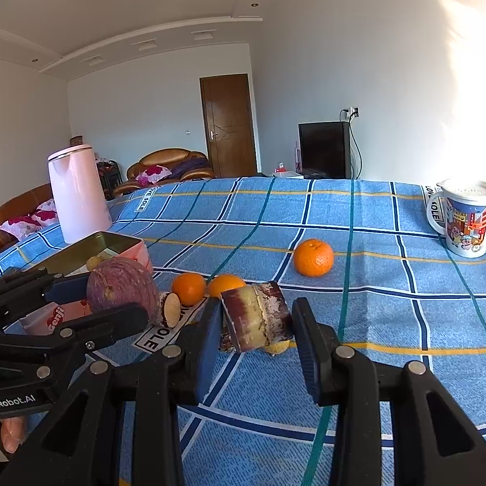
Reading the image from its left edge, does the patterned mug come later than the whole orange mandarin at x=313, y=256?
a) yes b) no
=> a)
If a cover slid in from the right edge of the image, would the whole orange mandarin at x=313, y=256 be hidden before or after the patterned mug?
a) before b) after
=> b)
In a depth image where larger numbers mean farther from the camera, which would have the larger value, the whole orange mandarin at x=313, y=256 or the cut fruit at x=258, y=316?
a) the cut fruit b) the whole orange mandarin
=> b)
